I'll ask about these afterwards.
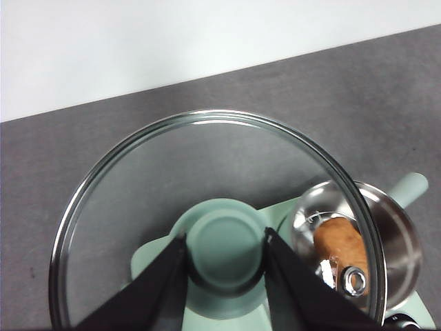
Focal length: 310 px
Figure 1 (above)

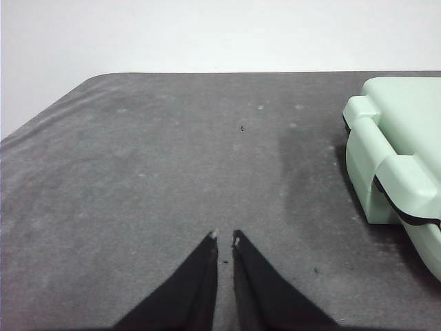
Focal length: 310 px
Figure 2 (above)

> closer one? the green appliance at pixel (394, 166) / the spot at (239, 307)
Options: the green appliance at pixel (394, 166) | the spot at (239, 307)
the spot at (239, 307)
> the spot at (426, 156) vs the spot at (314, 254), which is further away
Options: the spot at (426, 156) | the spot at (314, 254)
the spot at (314, 254)
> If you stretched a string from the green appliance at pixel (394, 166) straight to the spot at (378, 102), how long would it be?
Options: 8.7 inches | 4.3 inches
4.3 inches
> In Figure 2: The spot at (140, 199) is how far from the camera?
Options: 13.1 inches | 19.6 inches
13.1 inches
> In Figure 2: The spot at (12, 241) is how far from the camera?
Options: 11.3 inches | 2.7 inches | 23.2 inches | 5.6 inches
11.3 inches
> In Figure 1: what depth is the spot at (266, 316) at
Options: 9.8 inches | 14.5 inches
14.5 inches
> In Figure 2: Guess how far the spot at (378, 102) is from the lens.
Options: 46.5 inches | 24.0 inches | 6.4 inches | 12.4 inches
12.4 inches
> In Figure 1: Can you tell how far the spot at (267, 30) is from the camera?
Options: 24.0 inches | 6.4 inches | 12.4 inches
24.0 inches
